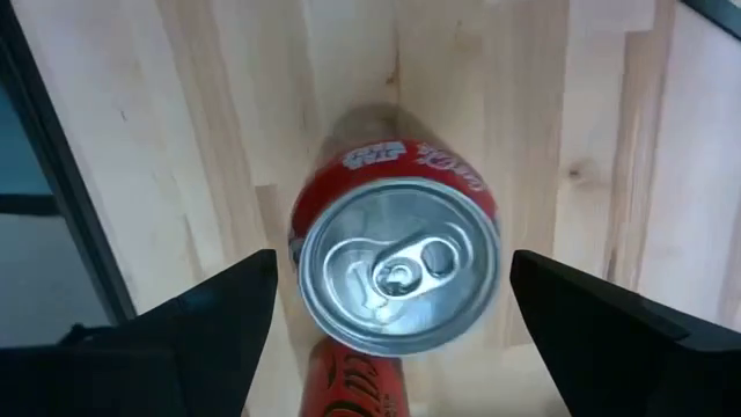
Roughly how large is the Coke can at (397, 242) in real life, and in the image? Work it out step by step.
Real span ≈ 6.2 cm
Opposite edges: (341, 340), (450, 151)
Span in pixels = √((450 - 341)² + (340 - 151)²) = 218 px
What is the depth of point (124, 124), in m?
0.202
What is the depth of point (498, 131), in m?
0.208
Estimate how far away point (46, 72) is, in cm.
19.2
